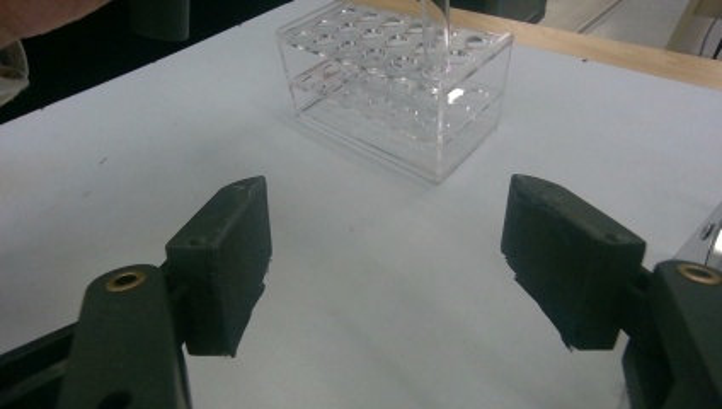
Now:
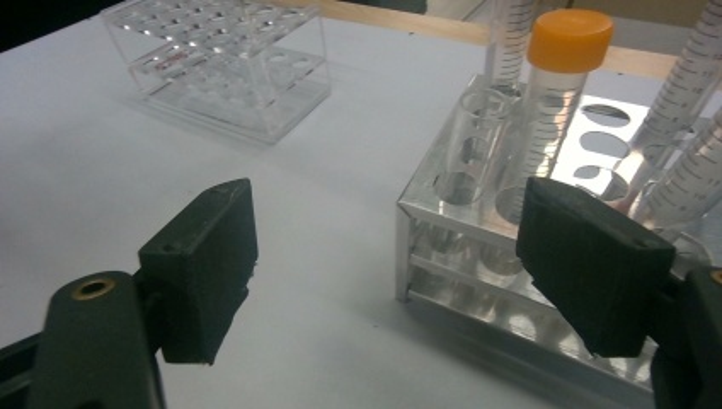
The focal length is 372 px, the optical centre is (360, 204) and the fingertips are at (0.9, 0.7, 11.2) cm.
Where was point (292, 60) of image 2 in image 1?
[466, 91]
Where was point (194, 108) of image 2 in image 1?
[351, 132]
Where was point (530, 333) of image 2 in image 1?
out of view
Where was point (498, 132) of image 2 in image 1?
out of view
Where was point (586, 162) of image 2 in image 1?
out of view
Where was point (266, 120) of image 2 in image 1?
[438, 158]
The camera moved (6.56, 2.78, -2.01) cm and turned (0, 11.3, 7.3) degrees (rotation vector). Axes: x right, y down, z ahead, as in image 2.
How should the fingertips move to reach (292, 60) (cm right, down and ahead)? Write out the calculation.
In image 1: (466, 91)
Lens distortion: small
Corrected for the turn = (466, 91) rotated by (0, -11.3, -7.3) degrees = (376, 87)
Shift in x = 376 - 292 = 84 px
Pixels from centre = 376 - 360 = 16 px
Depth = (focal length * move right - pixels from centre * move ahead) / shift = (372 * 6.56 - 16 * (-2.01)) / 84 = (2440.32 - (-32.16)) / 84 = 2472.48 / 84 = 29.4 cm
Right of the camera = (x - centre x) * depth / focal length = (292 - 360) * 29.4 / 372 = -5.4 cm
Down from the camera = (y - centre y) * depth / focal length = (60 - 204) * 29.4 / 372 = -11.4 cm
From the fingertips = (right, down, depth) - fingertips = (-5.4, -11.4, 29.4) - (0.9, 0.7, 11.2) = (-6.3, -12.1, 18.2) cm
Between the fingers? no
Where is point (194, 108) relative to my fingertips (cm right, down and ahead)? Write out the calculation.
In image 1: (351, 132)
Lens distortion: small
Corrected for the turn = (351, 132) rotated by (0, -11.3, -7.3) degrees = (267, 137)
Shift in x = 267 - 194 = 73 px
Pixels from centre = 267 - 360 = -93 px
Depth = (focal length * move right - pixels from centre * move ahead) / shift = (372 * 6.56 - (-93) * (-2.01)) / 73 = (2440.32 - 186.93) / 73 = 2253.39 / 73 = 30.9 cm
Right of the camera = (x - centre x) * depth / focal length = (194 - 360) * 30.9 / 372 = -13.8 cm
Down from the camera = (y - centre y) * depth / focal length = (108 - 204) * 30.9 / 372 = -8.0 cm
From the fingertips = (right, down, depth) - fingertips = (-13.8, -8.0, 30.9) - (0.9, 0.7, 11.2) = (-14.7, -8.7, 19.7) cm
Between the fingers? no
